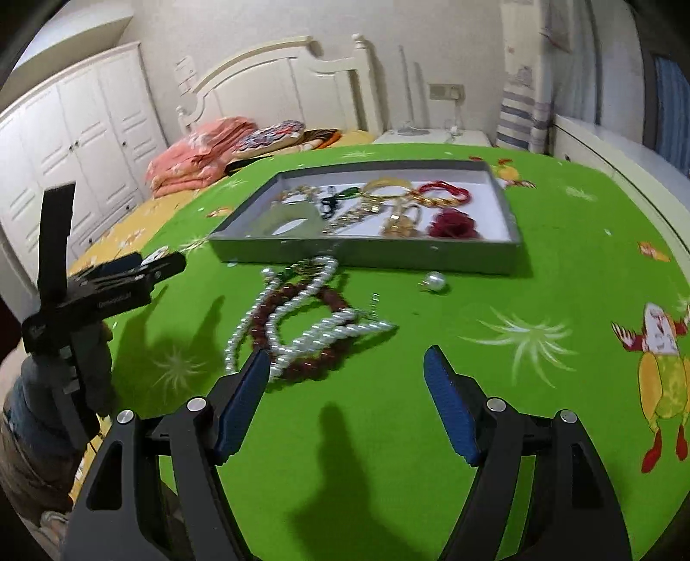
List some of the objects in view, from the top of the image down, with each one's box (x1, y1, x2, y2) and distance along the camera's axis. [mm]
white headboard: [178, 34, 383, 136]; 1187 mm
folded pink blanket: [146, 117, 257, 181]; 1154 mm
folded pink blanket: [151, 158, 226, 198]; 1219 mm
gray jewelry tray: [208, 160, 522, 274]; 169 mm
gold bangle: [361, 177, 414, 202]; 314 mm
red bracelet: [417, 180, 472, 204]; 269 mm
pale jade bangle: [248, 201, 326, 238]; 296 mm
dark red scrunchie: [427, 208, 479, 239]; 203 mm
white pearl necklace: [225, 256, 396, 380]; 162 mm
red bracelet: [250, 281, 354, 382]; 157 mm

